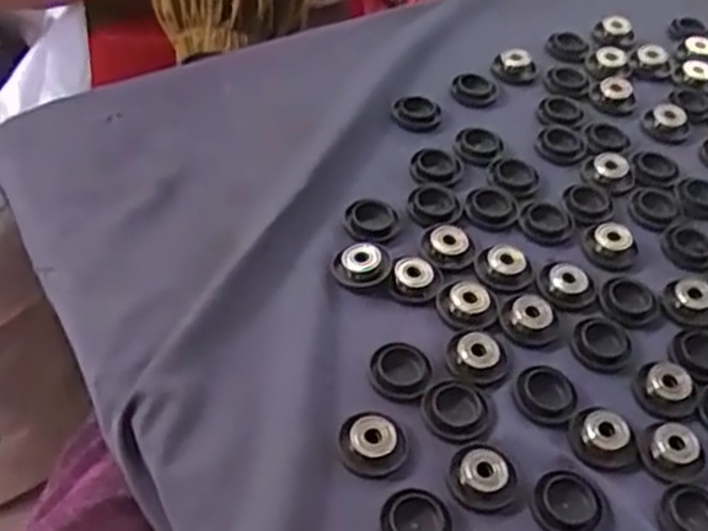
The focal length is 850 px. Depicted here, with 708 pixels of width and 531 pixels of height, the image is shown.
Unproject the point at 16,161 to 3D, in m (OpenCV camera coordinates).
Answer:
(-0.206, -0.063, 0.523)

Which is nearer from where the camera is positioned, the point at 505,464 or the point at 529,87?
the point at 505,464

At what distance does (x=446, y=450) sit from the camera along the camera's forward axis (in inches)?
16.13

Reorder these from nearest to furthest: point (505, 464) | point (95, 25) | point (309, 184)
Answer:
point (505, 464), point (309, 184), point (95, 25)

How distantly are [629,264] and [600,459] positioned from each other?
0.446ft

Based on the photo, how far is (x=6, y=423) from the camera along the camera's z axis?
0.67 m

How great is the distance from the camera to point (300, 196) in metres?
0.50

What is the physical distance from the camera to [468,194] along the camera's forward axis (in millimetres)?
528

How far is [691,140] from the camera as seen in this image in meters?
0.59

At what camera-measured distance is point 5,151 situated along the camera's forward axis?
0.53m

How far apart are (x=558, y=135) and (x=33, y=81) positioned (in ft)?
1.15

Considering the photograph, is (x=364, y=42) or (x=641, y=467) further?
(x=364, y=42)

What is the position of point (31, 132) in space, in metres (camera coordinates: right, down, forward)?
(-0.204, -0.084, 0.542)

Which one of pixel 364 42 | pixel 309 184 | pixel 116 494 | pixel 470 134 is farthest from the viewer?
pixel 364 42

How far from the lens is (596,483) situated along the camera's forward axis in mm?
405

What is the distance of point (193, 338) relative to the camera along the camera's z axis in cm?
43.2

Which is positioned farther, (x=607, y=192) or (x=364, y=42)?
(x=364, y=42)

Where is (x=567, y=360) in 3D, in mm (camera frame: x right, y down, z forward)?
(113, 51, 451)

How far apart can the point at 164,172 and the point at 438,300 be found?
0.19m

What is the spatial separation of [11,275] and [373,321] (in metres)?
0.27

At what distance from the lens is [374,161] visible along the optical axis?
541mm

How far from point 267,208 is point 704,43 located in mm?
382

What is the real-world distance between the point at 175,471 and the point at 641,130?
1.294ft
